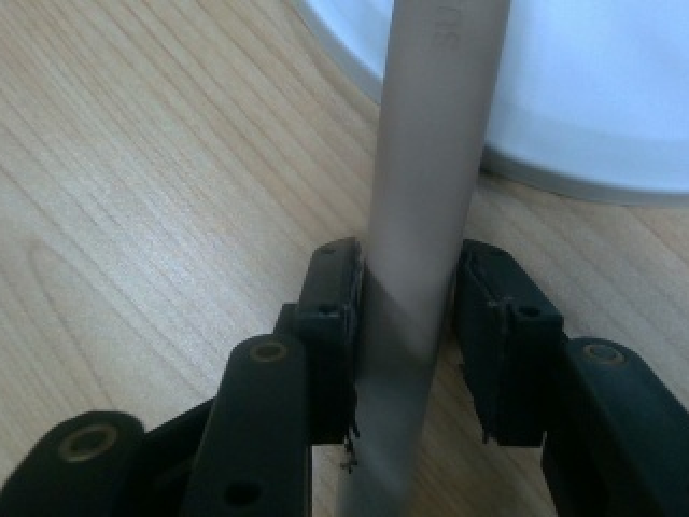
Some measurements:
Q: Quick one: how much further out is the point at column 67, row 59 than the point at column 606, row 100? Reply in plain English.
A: The point at column 67, row 59 is 2.1 cm farther back.
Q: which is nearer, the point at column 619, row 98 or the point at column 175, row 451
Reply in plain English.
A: Closer: the point at column 175, row 451
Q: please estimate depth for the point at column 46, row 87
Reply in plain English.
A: 12.4 cm.
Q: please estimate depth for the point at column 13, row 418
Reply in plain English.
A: The depth is 11.7 cm.
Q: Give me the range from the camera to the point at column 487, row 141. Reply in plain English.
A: Roughly 10.4 cm.
